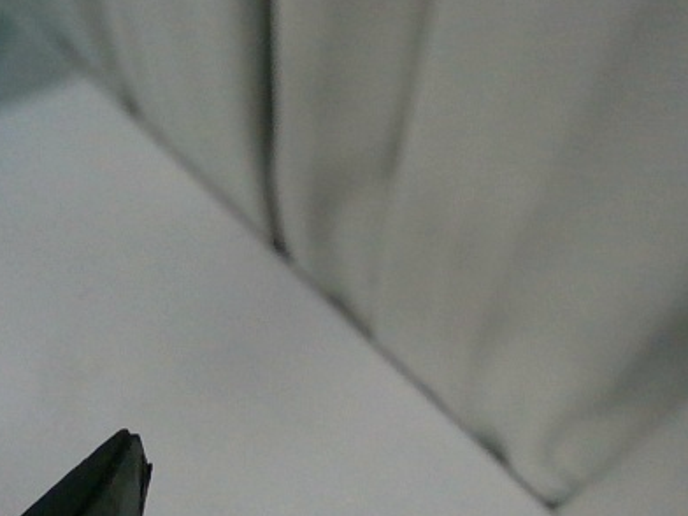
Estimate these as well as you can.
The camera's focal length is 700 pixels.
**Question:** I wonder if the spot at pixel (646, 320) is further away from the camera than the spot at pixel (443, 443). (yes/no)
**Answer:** No

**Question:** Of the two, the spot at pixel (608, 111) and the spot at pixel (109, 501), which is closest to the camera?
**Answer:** The spot at pixel (109, 501) sits closer.

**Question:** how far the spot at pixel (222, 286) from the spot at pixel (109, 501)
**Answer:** They're about 36.9 centimetres apart.

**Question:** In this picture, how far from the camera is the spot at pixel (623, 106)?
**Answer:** The camera is 19.2 centimetres from the spot at pixel (623, 106).

